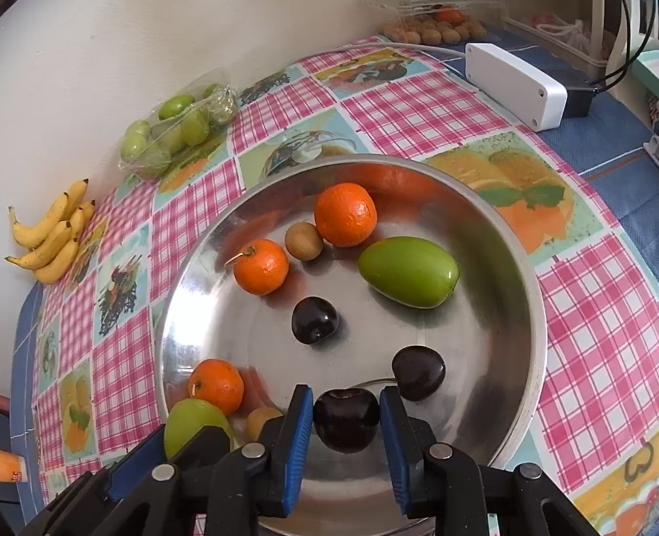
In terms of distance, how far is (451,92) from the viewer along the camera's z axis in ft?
0.821

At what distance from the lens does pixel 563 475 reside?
9.2 cm

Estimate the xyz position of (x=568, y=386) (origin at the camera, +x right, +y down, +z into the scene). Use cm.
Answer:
(12.9, 5.8, 11.5)

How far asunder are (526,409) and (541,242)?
0.112 metres

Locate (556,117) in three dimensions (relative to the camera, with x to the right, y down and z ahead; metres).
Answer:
(0.190, -0.141, 0.183)

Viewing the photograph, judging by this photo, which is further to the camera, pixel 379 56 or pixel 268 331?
pixel 379 56

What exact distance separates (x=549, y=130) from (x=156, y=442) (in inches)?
14.62

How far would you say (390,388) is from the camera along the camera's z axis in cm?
11.1

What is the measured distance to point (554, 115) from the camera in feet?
0.590

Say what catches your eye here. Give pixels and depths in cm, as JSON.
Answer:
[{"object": "round shiny metal dish", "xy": [529, 322], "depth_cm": 11.4}]

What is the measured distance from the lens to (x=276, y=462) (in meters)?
0.069

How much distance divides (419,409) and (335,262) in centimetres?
10.6

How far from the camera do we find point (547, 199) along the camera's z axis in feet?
0.553

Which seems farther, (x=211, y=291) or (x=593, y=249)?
(x=211, y=291)

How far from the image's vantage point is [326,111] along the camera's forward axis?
0.944 ft

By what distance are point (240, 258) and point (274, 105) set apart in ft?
0.835

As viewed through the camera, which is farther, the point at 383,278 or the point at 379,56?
the point at 379,56

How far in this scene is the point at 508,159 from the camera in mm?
195
